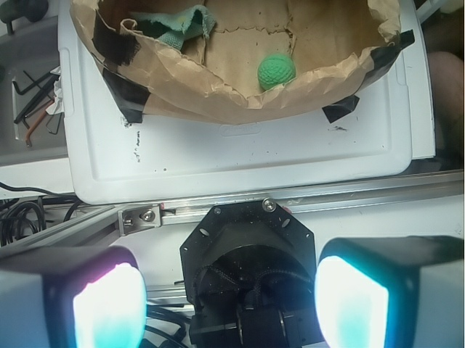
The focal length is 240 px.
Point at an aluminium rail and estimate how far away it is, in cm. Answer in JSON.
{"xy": [196, 210], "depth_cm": 29.2}
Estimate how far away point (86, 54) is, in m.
0.286
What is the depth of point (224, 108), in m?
0.164
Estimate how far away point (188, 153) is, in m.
0.289
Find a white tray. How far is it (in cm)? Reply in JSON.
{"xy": [240, 156], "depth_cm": 28.9}
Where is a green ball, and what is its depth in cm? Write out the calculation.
Location: (277, 71)
Edge pixels: (257, 77), (293, 63)
Size in the image = sqrt((293 - 257)**2 + (77 - 63)**2) = 39 px
Real size ~ 4.0 cm
Depth = focal length * real size / size in the image = 240 * 4.0 / 39 = 24.6 cm
